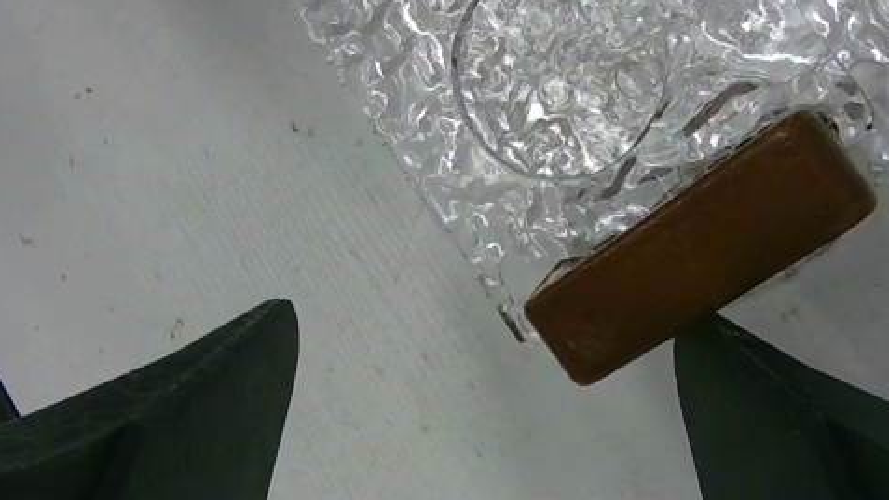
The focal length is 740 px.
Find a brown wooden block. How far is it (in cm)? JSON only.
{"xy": [789, 191], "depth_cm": 10.6}
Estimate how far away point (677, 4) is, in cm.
18.7
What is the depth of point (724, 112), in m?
0.187
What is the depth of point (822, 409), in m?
0.090
